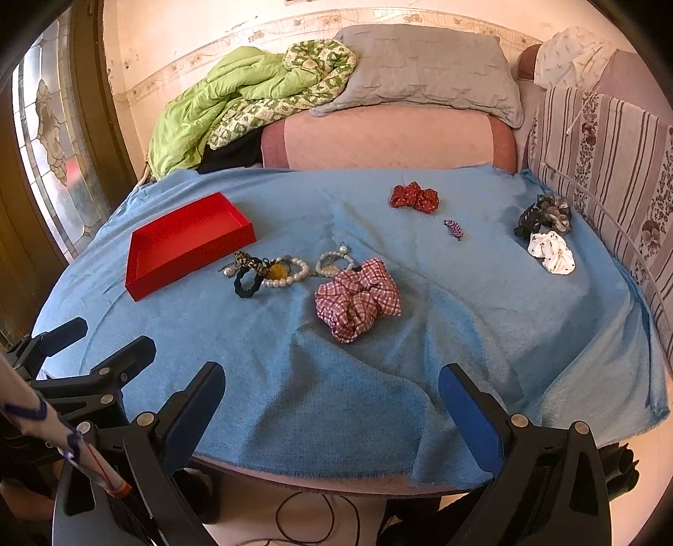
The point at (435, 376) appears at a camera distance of 20.7 cm.
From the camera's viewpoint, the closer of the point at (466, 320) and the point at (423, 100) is the point at (466, 320).
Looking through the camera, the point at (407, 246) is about 36.4 cm away.
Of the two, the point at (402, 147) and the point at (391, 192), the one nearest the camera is the point at (391, 192).
